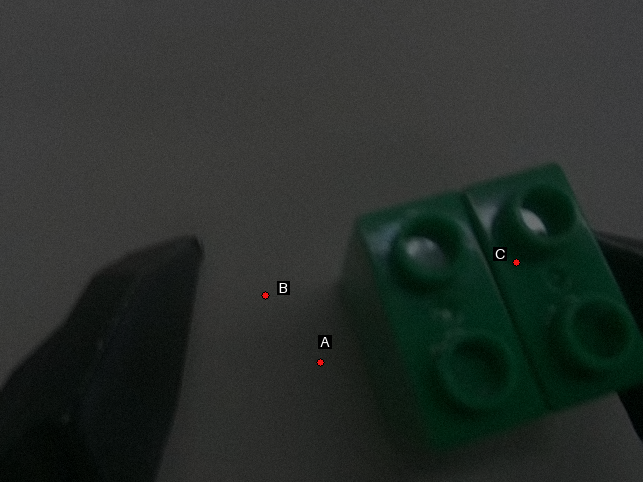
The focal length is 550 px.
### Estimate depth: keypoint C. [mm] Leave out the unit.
77

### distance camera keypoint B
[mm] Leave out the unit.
101

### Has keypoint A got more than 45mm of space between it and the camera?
Yes

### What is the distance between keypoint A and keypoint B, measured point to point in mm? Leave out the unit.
16

